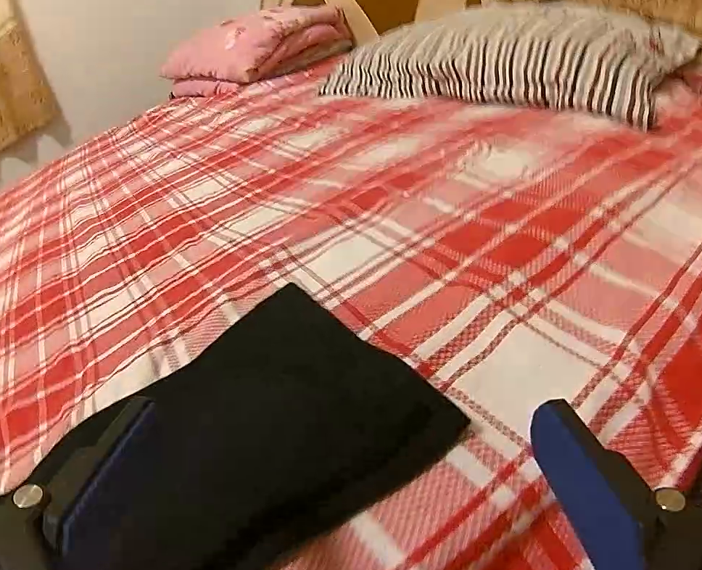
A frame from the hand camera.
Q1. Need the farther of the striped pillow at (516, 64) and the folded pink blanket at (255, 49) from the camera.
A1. Of the striped pillow at (516, 64) and the folded pink blanket at (255, 49), the camera is farther from the folded pink blanket.

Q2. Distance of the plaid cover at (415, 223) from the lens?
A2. In this image, the depth of the plaid cover at (415, 223) is roughly 32.3 cm.

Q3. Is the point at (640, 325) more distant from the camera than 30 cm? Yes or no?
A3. no

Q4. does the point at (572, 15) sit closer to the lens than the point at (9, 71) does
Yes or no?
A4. yes

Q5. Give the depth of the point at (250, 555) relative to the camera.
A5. The depth of the point at (250, 555) is 14.0 cm.

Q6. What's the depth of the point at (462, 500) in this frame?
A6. Relative to the camera, the point at (462, 500) sits at a depth of 13.9 cm.

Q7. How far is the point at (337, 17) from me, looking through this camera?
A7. The camera sees the point at (337, 17) at a depth of 113.7 cm.

